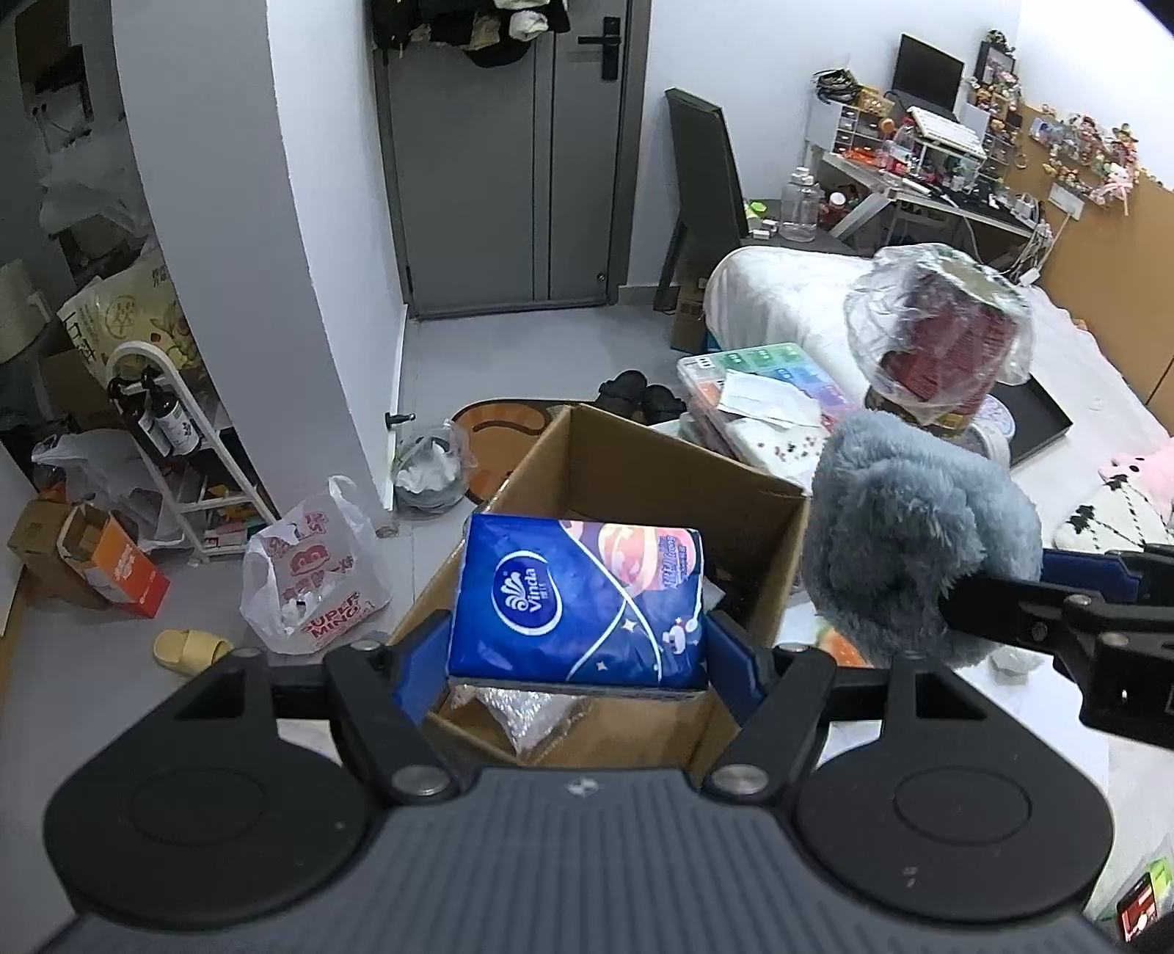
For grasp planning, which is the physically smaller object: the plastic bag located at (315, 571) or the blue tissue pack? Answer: blue tissue pack
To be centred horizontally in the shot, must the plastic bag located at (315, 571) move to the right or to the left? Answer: right
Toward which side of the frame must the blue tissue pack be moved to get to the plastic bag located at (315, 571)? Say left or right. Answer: left
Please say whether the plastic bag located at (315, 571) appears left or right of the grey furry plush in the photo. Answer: left
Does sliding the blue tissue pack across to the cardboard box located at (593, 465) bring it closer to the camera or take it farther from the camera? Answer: farther
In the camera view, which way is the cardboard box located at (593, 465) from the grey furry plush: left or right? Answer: left
